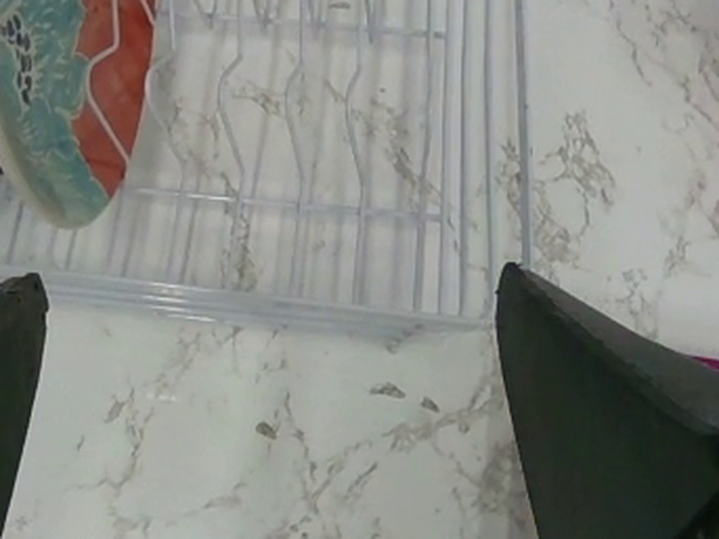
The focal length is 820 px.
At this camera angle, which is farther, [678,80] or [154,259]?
[678,80]

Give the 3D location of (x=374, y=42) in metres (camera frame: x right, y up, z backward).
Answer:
(0.008, 0.132, -0.473)

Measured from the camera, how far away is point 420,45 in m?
0.477

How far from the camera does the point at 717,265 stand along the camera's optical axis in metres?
0.448

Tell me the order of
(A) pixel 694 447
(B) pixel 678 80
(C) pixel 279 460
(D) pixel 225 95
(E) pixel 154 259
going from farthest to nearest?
(B) pixel 678 80 > (D) pixel 225 95 > (E) pixel 154 259 > (C) pixel 279 460 > (A) pixel 694 447

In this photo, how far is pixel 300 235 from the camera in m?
0.429

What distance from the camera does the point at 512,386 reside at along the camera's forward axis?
0.144 meters

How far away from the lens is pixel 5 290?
12.7 centimetres

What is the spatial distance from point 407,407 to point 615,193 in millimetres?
165

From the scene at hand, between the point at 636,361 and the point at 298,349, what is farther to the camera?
the point at 298,349

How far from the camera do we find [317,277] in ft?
1.385

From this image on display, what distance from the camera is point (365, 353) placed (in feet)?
1.353

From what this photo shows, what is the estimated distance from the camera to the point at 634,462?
97 millimetres

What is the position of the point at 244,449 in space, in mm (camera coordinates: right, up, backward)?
(-55, -84, -390)

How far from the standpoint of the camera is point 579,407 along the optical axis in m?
0.113

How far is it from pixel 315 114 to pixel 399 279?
0.105 m

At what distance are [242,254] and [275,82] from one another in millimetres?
105

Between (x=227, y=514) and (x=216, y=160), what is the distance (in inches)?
7.10

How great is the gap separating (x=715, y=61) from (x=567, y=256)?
0.162m

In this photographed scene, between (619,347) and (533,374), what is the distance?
0.025 metres

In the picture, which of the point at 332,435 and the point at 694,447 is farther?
the point at 332,435

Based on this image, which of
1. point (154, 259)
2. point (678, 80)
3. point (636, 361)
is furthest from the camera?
point (678, 80)

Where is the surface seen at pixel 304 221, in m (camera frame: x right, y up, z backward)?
(-0.029, 0.026, -0.432)
